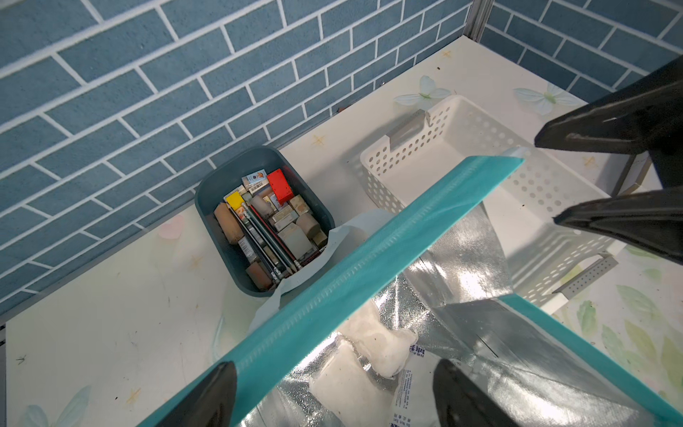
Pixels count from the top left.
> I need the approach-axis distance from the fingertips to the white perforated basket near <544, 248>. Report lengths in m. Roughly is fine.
0.25 metres
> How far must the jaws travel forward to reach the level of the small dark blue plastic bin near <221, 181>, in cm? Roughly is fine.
36 centimetres
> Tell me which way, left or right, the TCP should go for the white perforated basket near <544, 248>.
right
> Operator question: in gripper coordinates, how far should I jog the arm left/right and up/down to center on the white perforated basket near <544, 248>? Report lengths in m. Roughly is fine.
right 0.33 metres, then down 0.10 metres
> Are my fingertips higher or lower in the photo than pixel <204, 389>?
higher
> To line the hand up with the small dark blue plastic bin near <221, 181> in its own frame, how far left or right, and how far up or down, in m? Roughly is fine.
left 0.20 metres, then down 0.04 metres
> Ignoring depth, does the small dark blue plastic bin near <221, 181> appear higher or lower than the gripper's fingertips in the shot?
higher
